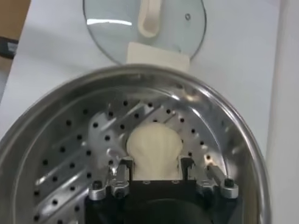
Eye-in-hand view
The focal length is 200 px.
(1) Which is nearer in depth, the spot at pixel (79, 17) or the spot at pixel (119, 112)?
Solution: the spot at pixel (119, 112)
(2) How far back from the lens is the spot at pixel (235, 146)? (Unit: millimetres) A rough figure will do. Say it as you would aloud.
Solution: two hundred sixty-two millimetres
(3) Work out which of the spot at pixel (209, 199) and the spot at pixel (95, 152) is closer to the camera.
Solution: the spot at pixel (209, 199)
